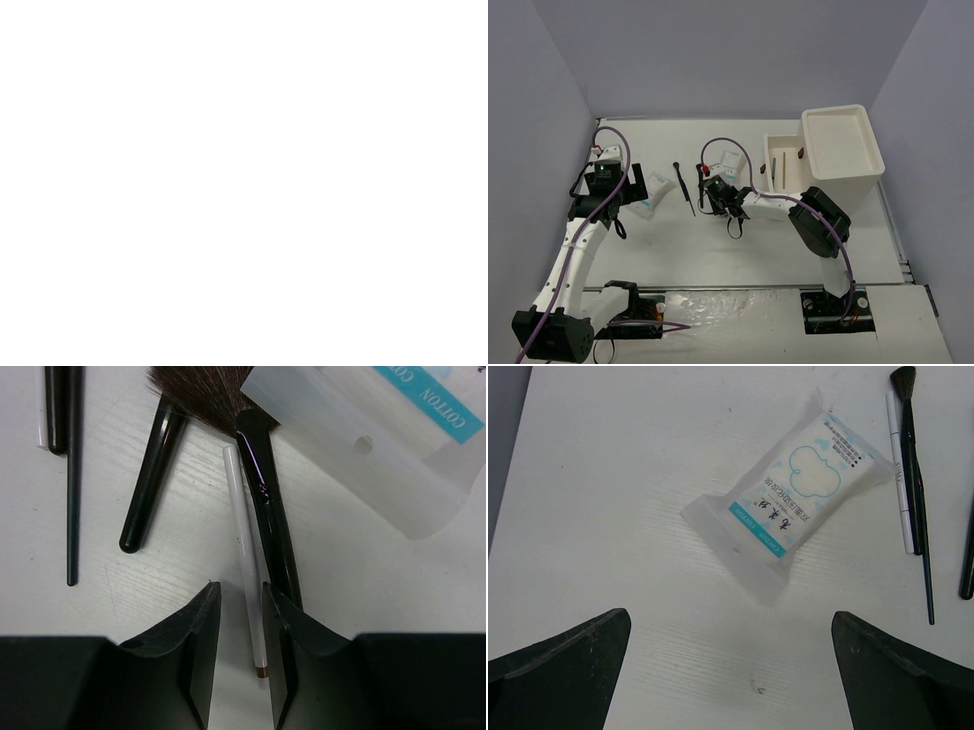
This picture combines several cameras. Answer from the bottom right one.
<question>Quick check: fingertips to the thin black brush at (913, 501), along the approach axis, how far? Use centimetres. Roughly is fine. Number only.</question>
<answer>18</answer>
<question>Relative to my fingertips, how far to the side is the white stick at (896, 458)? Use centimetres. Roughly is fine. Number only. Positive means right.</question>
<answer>+15</answer>
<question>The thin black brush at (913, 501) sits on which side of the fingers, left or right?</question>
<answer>right</answer>
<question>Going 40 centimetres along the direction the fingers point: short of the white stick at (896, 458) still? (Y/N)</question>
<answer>N</answer>
